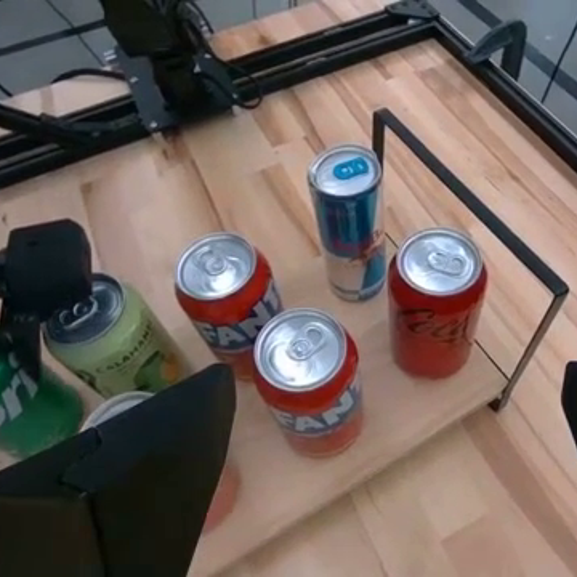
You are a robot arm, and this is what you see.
Query: If someone pokes the right side of the slim blue can at 345,173 from the camera's perspective, does it slide farther or closer with respect to the red can at 436,270?
Result: Farther
Query: Suppose two grippers wait at opposite side edges of the image. Which one, right or left, has the shorter reach to the red can at 436,270?
Result: Right
Query: Viewing this image upside down (turned, not mirrored), which side of the green can at 106,335 is the slim blue can at 345,173 on, left or right?
Result: Left
